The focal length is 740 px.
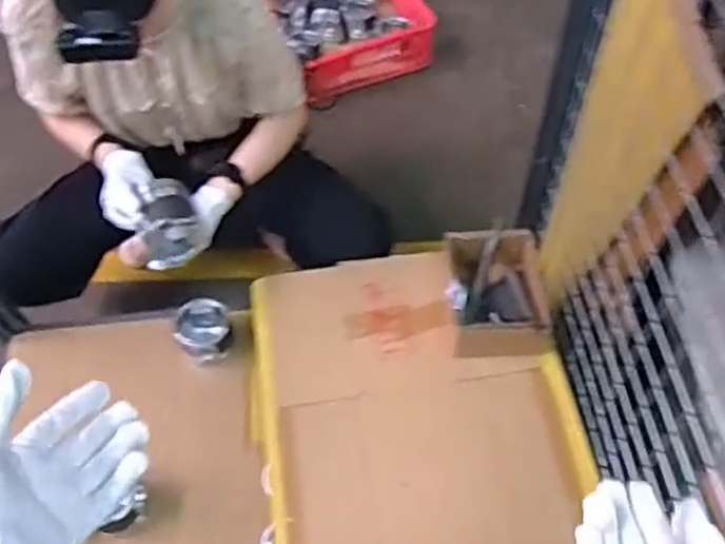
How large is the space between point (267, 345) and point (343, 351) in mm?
134

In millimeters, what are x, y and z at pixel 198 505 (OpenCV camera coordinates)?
(-275, 391, 1241)

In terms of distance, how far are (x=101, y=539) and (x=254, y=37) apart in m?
0.818

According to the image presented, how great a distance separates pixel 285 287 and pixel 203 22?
0.461m

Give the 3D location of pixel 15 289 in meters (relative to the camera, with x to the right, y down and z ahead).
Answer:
(-0.663, 0.033, 1.414)

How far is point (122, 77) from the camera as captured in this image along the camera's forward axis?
4.062 ft

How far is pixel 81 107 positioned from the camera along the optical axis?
52.06 inches

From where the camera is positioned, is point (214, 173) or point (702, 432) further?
point (214, 173)

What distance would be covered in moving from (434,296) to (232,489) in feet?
1.572

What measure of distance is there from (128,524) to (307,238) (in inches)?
24.60

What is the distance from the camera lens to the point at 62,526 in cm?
50.5

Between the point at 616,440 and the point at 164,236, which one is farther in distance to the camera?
the point at 164,236

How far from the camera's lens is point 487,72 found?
81.67 inches

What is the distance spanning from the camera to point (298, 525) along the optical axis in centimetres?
109.4

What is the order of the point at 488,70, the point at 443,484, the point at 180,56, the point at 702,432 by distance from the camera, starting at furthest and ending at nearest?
the point at 488,70, the point at 180,56, the point at 443,484, the point at 702,432

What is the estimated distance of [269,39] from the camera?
3.988ft

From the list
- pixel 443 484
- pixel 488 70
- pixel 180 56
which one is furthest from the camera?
pixel 488 70

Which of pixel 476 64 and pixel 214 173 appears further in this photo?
pixel 476 64

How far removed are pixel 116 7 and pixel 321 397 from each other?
63.1 cm

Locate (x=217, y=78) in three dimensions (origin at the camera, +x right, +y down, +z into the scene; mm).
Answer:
(-241, -321, 1230)

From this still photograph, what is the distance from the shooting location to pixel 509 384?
116.1 centimetres

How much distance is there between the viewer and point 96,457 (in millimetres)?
560

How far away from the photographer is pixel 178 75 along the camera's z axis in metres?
1.224
